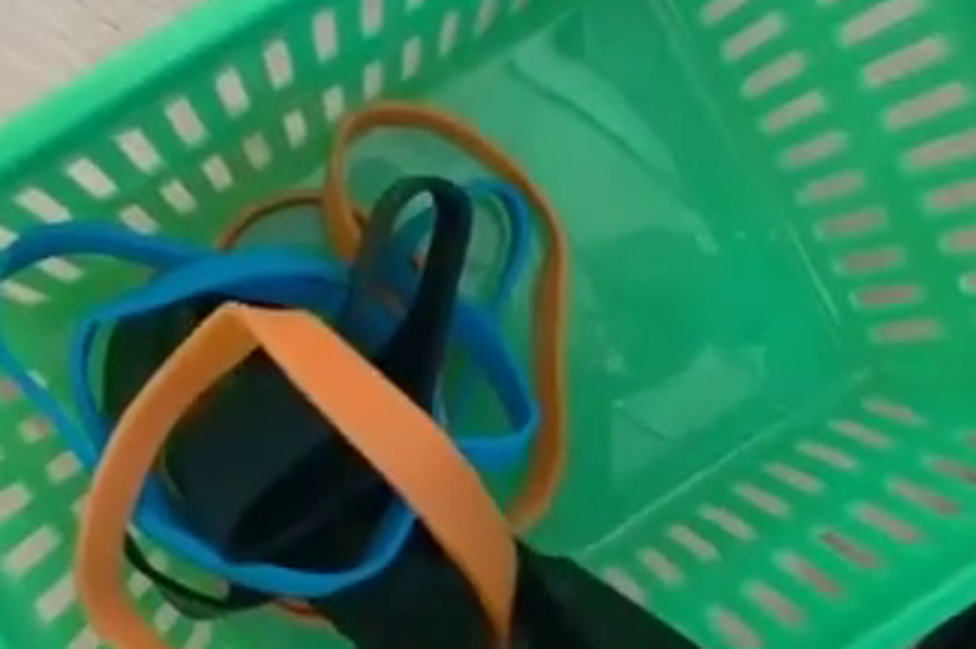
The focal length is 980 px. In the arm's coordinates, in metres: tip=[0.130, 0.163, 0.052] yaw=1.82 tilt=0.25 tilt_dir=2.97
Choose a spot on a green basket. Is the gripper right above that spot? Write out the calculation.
Green basket: pixel (914, 226)
Going straight down, the gripper lands at: (447, 483)
Offset right in the picture ~ 0.071 m
Offset up in the picture ~ 0.045 m
Picture right, in the arm's axes = (cos(yaw), sin(yaw)) = (cos(1.82), sin(1.82)) = (-0.247, 0.969)
Picture up, in the arm's axes = (-sin(yaw), cos(yaw)) = (-0.969, -0.247)
Move = offset right * picture right + offset up * picture up = 0.071 * (-0.247, 0.969) + 0.045 * (-0.969, -0.247) = (-0.061, 0.058) m
Goal = tip + move = (0.130, 0.163) + (-0.061, 0.058) = (0.069, 0.221) m
Length of the move = sqrt((-0.061)**2 + 0.058**2) = 0.084 m
Lined up (within 0.02 m)? 0.084 >= 0.02, so no
